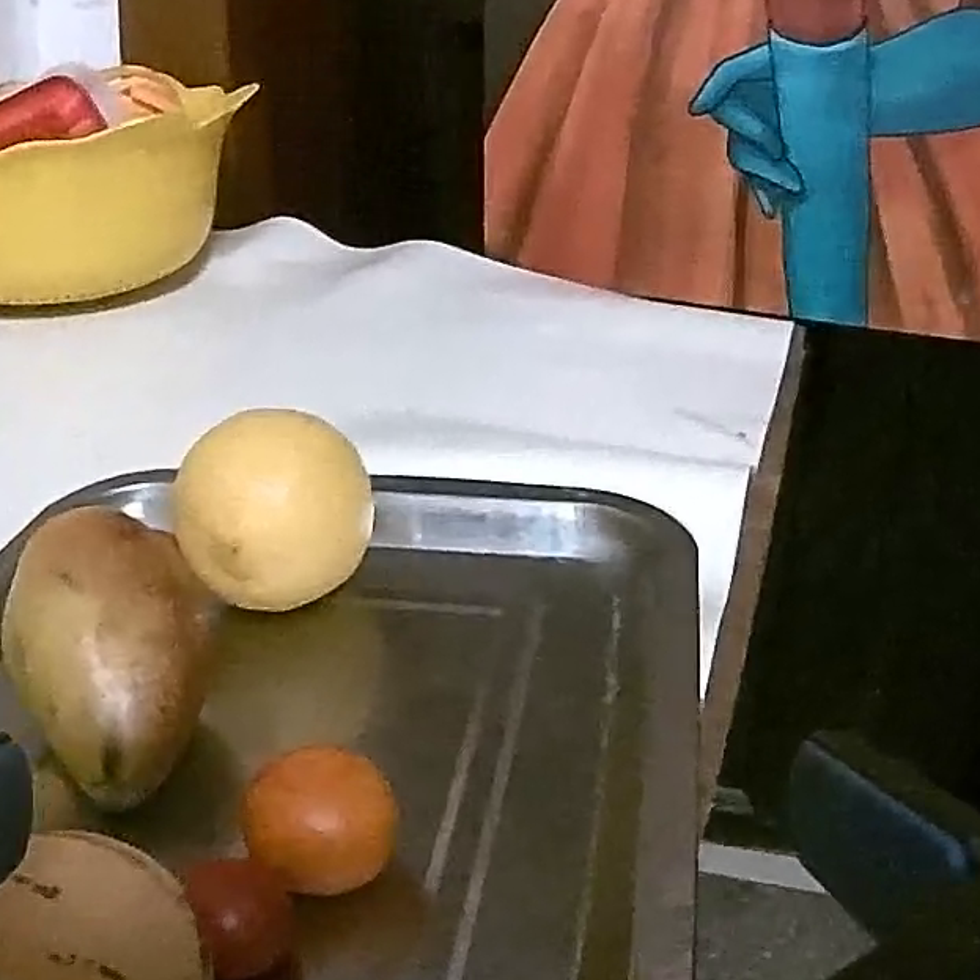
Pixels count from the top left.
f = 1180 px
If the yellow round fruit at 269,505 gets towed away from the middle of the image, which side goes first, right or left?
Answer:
Left
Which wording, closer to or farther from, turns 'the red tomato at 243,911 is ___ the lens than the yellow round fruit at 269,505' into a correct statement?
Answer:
Closer to
